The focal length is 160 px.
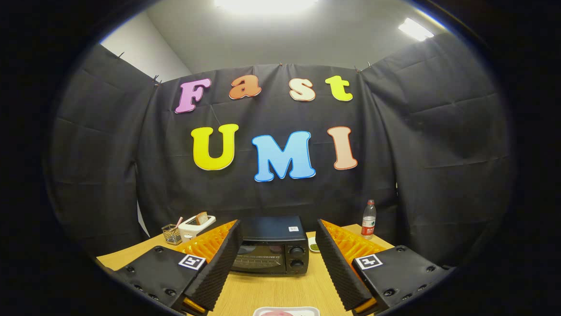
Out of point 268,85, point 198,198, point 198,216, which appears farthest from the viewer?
point 268,85

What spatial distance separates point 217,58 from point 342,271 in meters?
2.598

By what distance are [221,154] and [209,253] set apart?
88.9 centimetres

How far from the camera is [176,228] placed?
56.9 centimetres

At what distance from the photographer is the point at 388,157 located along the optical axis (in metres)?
0.810

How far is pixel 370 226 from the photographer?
1.695 feet

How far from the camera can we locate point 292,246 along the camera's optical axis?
0.349 m

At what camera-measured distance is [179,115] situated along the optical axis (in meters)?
0.952

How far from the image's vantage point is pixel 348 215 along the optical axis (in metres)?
0.829

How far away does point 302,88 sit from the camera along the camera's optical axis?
102.3 centimetres

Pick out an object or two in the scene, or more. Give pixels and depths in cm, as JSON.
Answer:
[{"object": "closed toaster oven", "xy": [270, 246], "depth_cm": 35.3}]

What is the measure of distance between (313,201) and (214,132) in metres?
0.772

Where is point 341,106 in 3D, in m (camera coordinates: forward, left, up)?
(0.987, -0.419, 0.413)

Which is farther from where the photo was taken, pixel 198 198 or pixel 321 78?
pixel 321 78

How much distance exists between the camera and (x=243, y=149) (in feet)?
2.975

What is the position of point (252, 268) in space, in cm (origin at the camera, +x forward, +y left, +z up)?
(35.7, 8.6, -38.1)

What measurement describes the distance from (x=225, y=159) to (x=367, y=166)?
0.868 meters

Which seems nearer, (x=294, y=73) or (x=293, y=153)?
(x=293, y=153)
